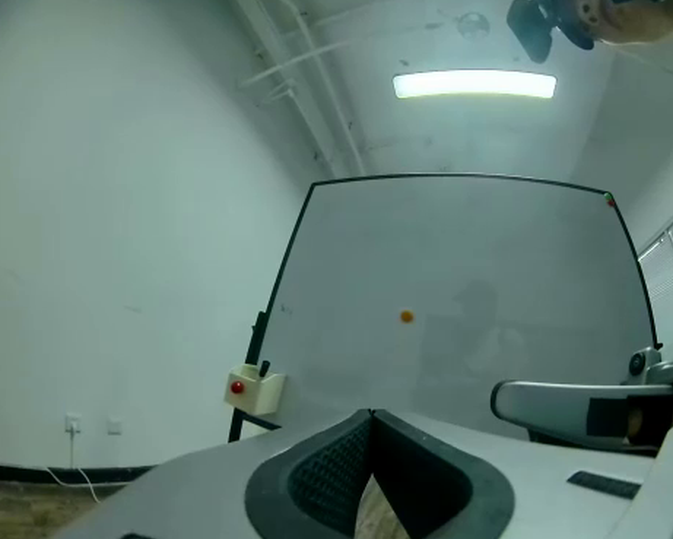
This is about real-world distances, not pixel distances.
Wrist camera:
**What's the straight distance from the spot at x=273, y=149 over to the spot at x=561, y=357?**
Around 2.814 m.

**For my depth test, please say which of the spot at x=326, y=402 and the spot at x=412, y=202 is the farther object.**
Probably the spot at x=412, y=202.

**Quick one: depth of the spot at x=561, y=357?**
Somewhere near 0.384 m.

